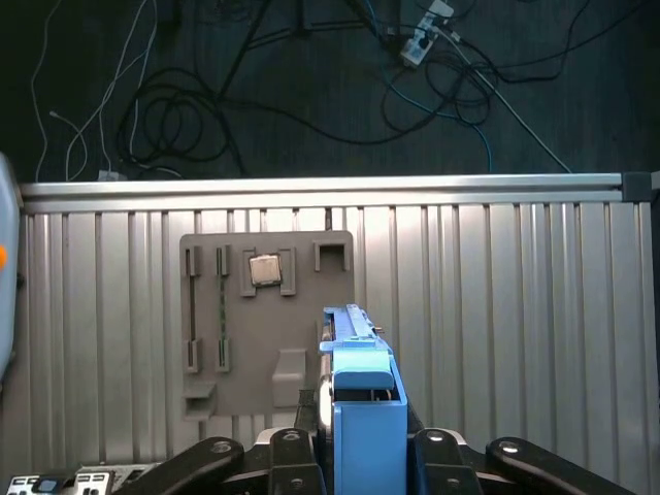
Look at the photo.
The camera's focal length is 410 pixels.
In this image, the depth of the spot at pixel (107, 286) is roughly 49 cm.
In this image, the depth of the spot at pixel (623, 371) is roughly 52 cm.
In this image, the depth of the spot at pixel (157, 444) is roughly 49 cm.
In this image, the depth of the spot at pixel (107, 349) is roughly 49 cm.
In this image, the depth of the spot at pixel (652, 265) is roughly 52 cm.
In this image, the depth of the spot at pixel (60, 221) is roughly 49 cm.
